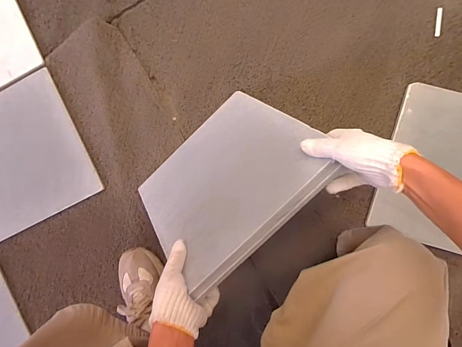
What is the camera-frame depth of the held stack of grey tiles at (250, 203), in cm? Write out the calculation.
Opposite edges: (164, 254), (310, 127)
Actual size across the line of sight ≈ 34.0 cm
Size in the image = √((310 − 164)² + (254 − 127)²) = 194 px
Focal length ≈ 300 px
Depth = focal length × actual size ÷ size in the image = 300 × 34.0 ÷ 194 = 52.6 cm
